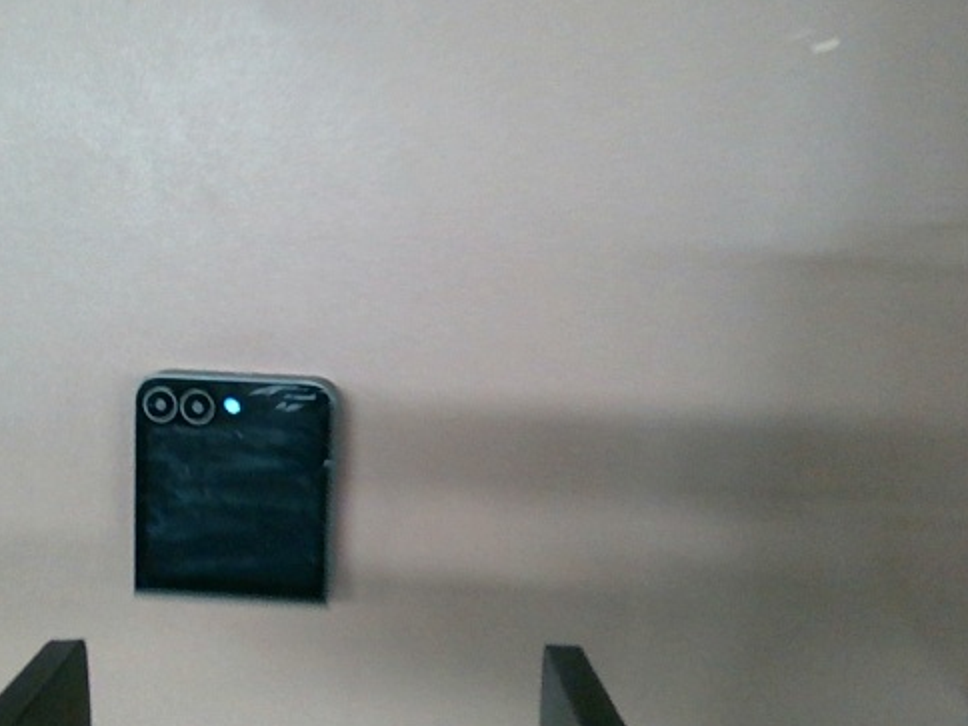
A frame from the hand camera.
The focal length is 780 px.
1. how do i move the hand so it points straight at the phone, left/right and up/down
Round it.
left: 4 cm / up: 1 cm
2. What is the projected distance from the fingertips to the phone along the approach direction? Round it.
12 cm
